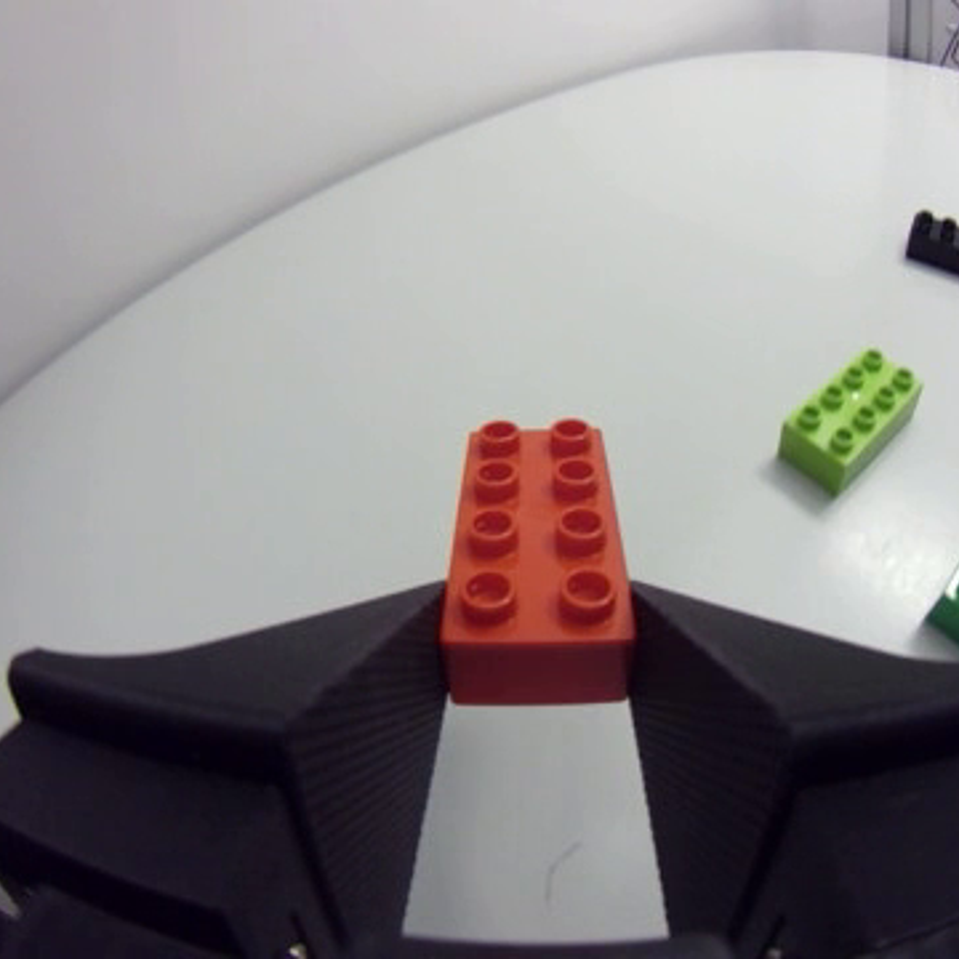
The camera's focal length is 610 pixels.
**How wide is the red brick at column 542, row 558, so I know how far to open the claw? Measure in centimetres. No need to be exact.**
About 3cm.

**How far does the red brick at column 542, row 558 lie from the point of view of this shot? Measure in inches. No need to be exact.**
About 4in.

